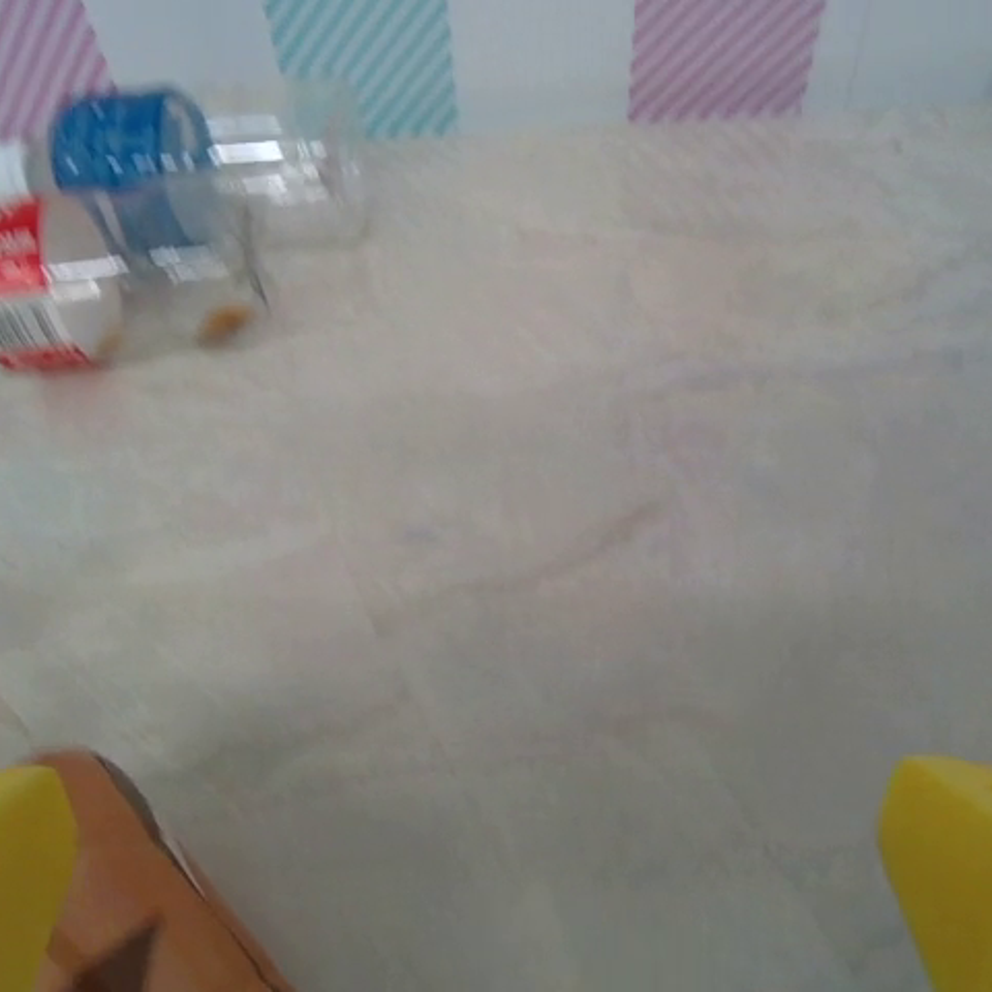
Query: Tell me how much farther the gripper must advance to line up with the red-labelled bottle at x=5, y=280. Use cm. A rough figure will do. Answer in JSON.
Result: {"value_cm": 21}
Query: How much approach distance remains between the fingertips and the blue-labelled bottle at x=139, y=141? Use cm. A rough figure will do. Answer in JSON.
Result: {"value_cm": 27}
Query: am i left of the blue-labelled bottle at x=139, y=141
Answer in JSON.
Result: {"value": false}
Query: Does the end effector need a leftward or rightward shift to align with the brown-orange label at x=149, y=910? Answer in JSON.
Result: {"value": "left"}
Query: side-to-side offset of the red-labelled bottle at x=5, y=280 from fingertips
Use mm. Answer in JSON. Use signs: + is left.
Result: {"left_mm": 155}
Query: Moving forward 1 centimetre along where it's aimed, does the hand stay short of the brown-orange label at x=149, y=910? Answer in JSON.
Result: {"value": true}
